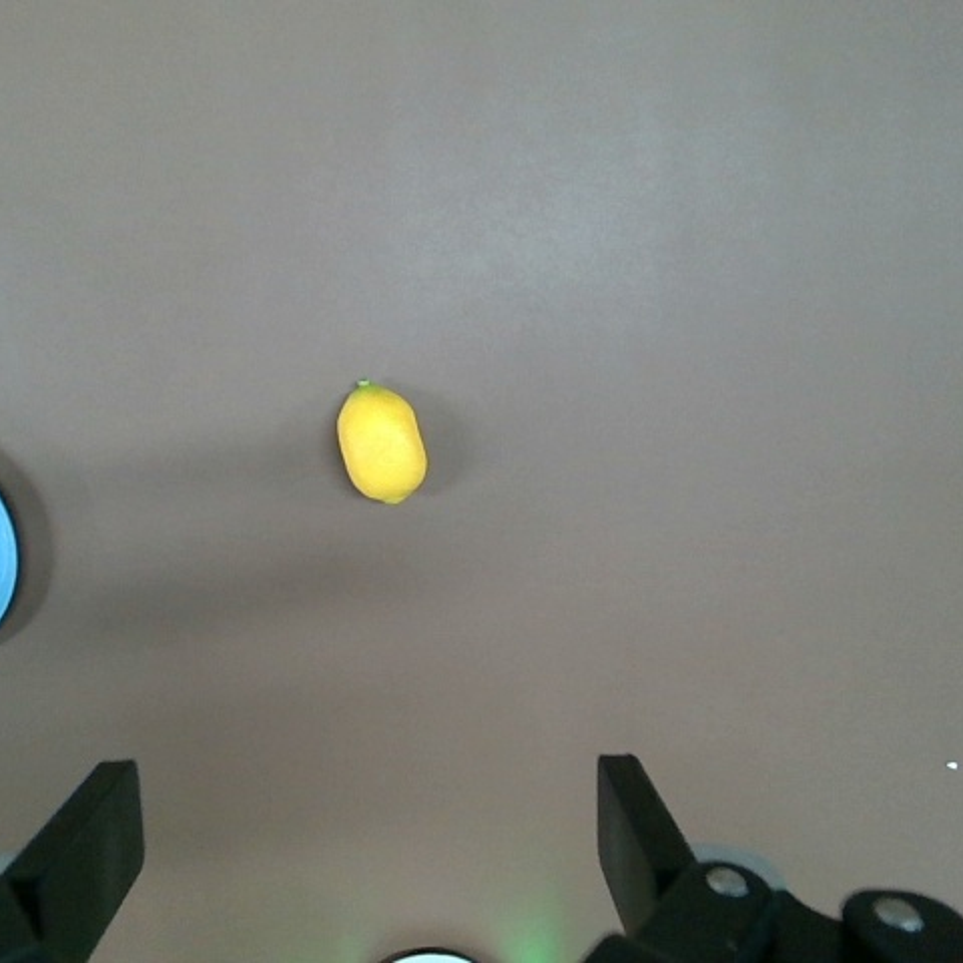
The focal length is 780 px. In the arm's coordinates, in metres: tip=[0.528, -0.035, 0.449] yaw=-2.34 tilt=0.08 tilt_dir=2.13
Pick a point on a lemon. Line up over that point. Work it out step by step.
Lemon: at (384, 452)
Where the gripper would land: (412, 460)
Error right in the picture: about -0.019 m
Error up in the picture: about 0.007 m
Picture right, in the arm's axes = (cos(yaw), sin(yaw)) = (cos(-2.34), sin(-2.34)) = (-0.696, -0.718)
Picture up, in the arm's axes = (-sin(yaw), cos(yaw)) = (0.718, -0.696)
Move = error right * picture right + error up * picture up = -0.019 * (-0.696, -0.718) + 0.007 * (0.718, -0.696) = (0.018, 0.009) m
Target = tip + move = (0.528, -0.035) + (0.018, 0.009) = (0.546, -0.026) m
Length of the move = sqrt(0.018^2 + 0.009^2) = 0.02012 m
Lined up to begin with (within 0.02 m)? 0.02012 >= 0.02, so no
